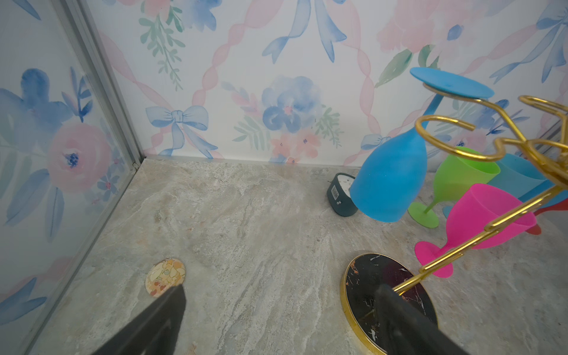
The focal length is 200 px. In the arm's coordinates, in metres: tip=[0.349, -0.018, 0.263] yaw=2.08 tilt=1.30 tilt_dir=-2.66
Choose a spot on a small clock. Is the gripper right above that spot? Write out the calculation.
Small clock: pixel (342, 203)
Where the gripper would land: below the picture
Error right in the picture ~ 0.170 m
Error up in the picture ~ 0.264 m
Picture right, in the arm's axes = (cos(yaw), sin(yaw)) = (cos(2.08), sin(2.08)) = (-0.487, 0.873)
Picture up, in the arm's axes = (-sin(yaw), cos(yaw)) = (-0.873, -0.487)
Move = error right * picture right + error up * picture up = 0.170 * (-0.487, 0.873) + 0.264 * (-0.873, -0.487) = (-0.313, 0.020) m
Goal = tip + move = (0.349, -0.018) + (-0.313, 0.020) = (0.036, 0.002) m
Distance to move = sqrt((-0.313)**2 + 0.020**2) = 0.314 m
Lined up (within 0.02 m)? 0.314 >= 0.02, so no
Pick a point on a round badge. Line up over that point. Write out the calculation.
Round badge: pixel (166, 275)
Where the gripper would land: below the picture
Error right in the picture ~ -0.154 m
Error up in the picture ~ 0.112 m
Picture right, in the arm's axes = (cos(yaw), sin(yaw)) = (cos(2.08), sin(2.08)) = (-0.487, 0.873)
Picture up, in the arm's axes = (-sin(yaw), cos(yaw)) = (-0.873, -0.487)
Move = error right * picture right + error up * picture up = -0.154 * (-0.487, 0.873) + 0.112 * (-0.873, -0.487) = (-0.023, -0.189) m
Goal = tip + move = (0.349, -0.018) + (-0.023, -0.189) = (0.326, -0.207) m
Distance to move = sqrt((-0.023)**2 + (-0.189)**2) = 0.190 m
Lined up before moving (within 0.02 m)? 0.190 >= 0.02, so no
